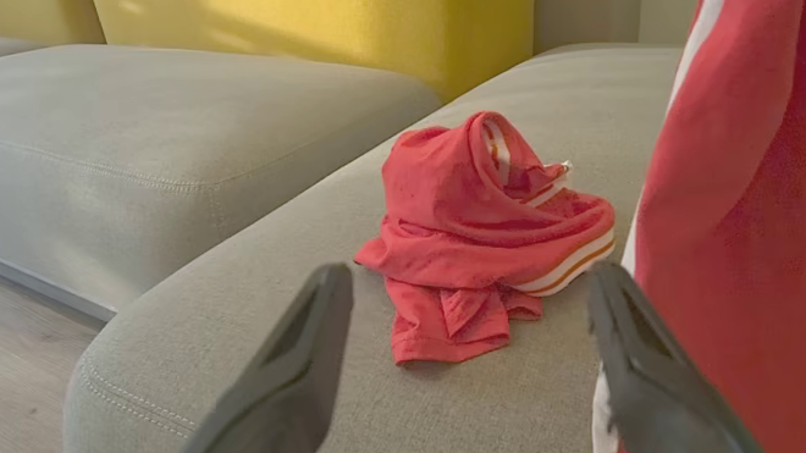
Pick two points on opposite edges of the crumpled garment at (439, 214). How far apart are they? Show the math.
Real span ≈ 14.5 cm
Endpoints: (387, 157), (535, 319)
Span in the image = √((535 - 387)² + (319 - 157)²) = 219 px
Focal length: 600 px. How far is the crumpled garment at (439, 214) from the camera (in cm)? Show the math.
Depth = focal length × real span / span in the image = 600 × 14.5 / 219 = 39.7 cm
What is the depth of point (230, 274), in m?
0.478
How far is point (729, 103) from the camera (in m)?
0.128
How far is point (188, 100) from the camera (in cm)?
91.9
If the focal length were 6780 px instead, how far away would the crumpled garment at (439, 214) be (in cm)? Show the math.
Depth = focal length × real span / span in the image = 6780 × 14.5 / 219 = 448.9 cm
